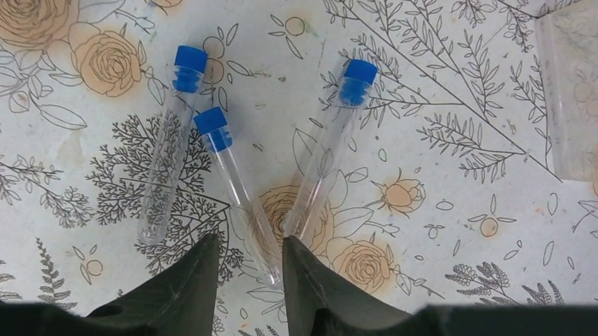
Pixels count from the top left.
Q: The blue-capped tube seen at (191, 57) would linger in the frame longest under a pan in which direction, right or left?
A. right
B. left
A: B
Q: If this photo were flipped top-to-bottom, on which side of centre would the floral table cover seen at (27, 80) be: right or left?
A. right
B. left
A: B
